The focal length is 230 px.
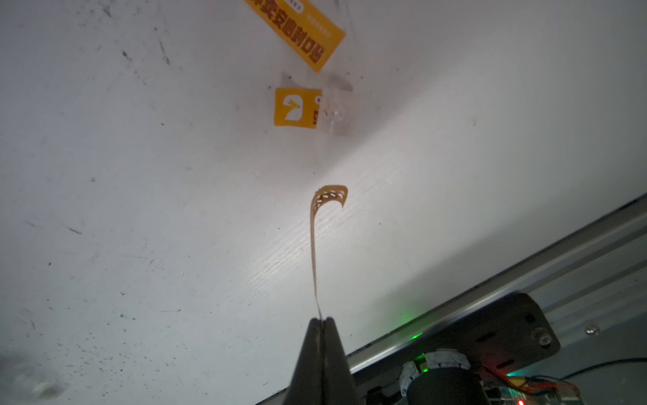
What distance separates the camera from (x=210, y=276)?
0.598 feet

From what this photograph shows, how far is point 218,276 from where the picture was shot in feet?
0.60

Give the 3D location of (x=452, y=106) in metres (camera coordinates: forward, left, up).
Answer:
(0.131, -0.076, 0.051)

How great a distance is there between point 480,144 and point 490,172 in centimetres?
2.1

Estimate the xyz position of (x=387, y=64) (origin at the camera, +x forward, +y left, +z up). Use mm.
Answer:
(124, -36, 69)

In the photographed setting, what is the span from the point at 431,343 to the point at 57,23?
0.32 meters

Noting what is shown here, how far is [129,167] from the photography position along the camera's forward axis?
0.15m

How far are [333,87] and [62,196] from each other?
0.652 feet

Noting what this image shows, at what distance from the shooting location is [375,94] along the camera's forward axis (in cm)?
13.0

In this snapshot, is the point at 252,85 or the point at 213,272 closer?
the point at 252,85

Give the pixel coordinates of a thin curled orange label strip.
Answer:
(314, 242)

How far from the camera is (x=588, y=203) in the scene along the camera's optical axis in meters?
0.15

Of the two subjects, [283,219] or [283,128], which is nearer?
[283,128]

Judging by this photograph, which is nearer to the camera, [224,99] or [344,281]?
[224,99]

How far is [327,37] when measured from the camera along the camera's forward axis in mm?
107

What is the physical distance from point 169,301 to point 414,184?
21.6 centimetres

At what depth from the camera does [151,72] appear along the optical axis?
12.8 centimetres

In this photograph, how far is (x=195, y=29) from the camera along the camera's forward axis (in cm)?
12.0
